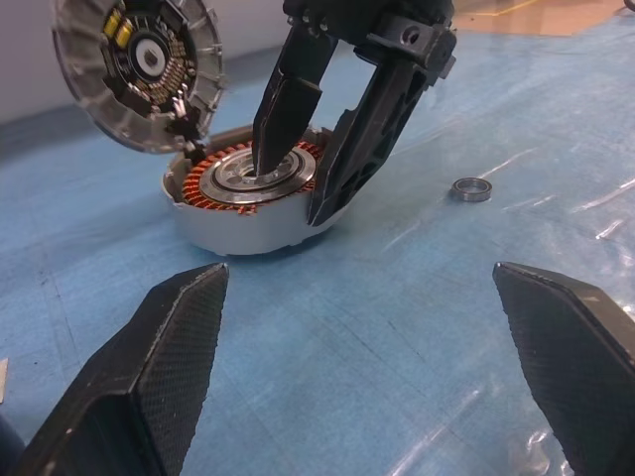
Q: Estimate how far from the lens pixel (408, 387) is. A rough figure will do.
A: 125 mm
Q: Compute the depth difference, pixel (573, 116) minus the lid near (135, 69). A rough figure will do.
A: 77 mm
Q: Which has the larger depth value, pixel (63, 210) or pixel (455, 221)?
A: pixel (63, 210)
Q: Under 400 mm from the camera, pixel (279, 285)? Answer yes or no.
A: yes
